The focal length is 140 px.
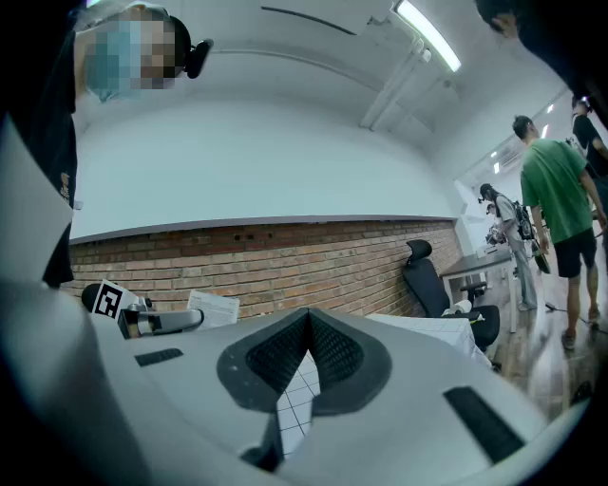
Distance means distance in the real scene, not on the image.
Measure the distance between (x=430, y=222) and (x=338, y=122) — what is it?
5.667 ft

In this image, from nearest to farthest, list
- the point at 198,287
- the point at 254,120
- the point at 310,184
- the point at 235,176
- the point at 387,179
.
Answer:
the point at 198,287
the point at 235,176
the point at 310,184
the point at 254,120
the point at 387,179

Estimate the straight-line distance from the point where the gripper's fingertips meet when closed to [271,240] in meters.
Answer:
0.781

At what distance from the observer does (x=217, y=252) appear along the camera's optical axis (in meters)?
0.735

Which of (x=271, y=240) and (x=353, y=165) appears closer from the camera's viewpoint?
(x=271, y=240)

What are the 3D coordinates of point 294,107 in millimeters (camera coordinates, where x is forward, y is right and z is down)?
(1250, -129, -1464)

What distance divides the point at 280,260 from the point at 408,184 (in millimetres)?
1611

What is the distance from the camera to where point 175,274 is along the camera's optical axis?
24.37 inches

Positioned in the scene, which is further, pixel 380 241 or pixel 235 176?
pixel 380 241

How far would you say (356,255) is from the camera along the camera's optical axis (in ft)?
3.308

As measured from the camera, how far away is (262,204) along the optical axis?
2.490 feet

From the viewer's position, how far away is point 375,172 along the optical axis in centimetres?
122.5

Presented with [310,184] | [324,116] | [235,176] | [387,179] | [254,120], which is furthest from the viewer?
[324,116]

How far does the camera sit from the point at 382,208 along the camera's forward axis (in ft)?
3.501

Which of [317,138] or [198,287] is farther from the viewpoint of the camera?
[317,138]

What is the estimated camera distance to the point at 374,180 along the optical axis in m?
1.166

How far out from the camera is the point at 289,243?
2.907ft

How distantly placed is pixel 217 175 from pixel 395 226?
151.6cm

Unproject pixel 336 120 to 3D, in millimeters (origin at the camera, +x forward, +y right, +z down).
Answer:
(1410, 361, -1443)

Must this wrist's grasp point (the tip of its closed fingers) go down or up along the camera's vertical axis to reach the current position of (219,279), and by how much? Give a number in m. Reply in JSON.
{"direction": "down", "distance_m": 0.160}

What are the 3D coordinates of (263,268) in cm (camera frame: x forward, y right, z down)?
(78.9, -24.4, 15.9)

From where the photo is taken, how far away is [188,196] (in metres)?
0.635

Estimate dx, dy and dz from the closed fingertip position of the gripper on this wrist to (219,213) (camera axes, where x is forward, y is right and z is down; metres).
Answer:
(0.563, -0.440, -0.193)

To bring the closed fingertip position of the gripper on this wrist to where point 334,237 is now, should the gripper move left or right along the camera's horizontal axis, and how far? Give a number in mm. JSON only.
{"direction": "right", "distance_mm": 206}

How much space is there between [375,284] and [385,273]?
13.8 centimetres

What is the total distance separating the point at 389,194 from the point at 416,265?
68.0cm

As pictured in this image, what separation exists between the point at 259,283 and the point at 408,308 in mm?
1204
